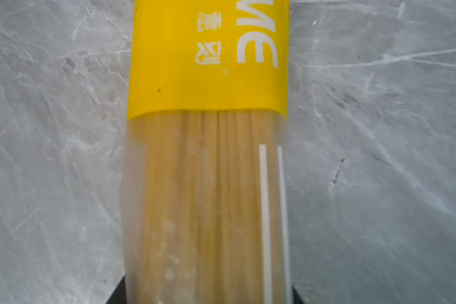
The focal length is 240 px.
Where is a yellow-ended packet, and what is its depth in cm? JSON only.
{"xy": [210, 37], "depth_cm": 9.3}
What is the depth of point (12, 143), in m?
0.122
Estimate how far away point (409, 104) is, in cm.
12.0
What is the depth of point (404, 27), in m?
0.130
